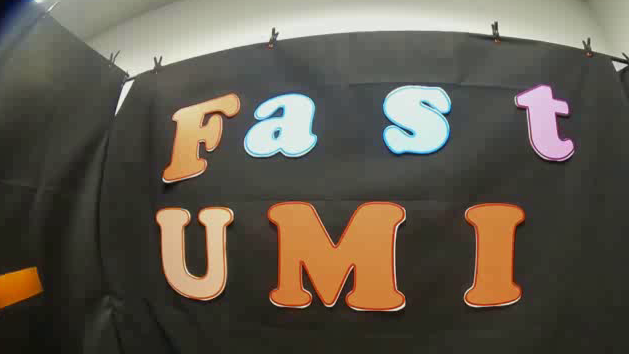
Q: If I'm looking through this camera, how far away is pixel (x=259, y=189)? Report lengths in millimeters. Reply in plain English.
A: From the viewpoint of this photo, pixel (x=259, y=189) is 843 mm away.
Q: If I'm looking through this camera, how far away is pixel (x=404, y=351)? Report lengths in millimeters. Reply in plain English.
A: From the viewpoint of this photo, pixel (x=404, y=351) is 665 mm away.
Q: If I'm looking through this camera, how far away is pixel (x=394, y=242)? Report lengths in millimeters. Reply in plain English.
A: From the viewpoint of this photo, pixel (x=394, y=242) is 737 mm away.
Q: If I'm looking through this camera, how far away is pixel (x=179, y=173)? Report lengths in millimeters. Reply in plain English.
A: From the viewpoint of this photo, pixel (x=179, y=173) is 920 mm away.
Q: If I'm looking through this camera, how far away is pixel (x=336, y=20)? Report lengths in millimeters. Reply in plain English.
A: From the viewpoint of this photo, pixel (x=336, y=20) is 1105 mm away.
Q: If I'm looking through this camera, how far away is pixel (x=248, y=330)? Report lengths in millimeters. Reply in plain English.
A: From the viewpoint of this photo, pixel (x=248, y=330) is 751 mm away.
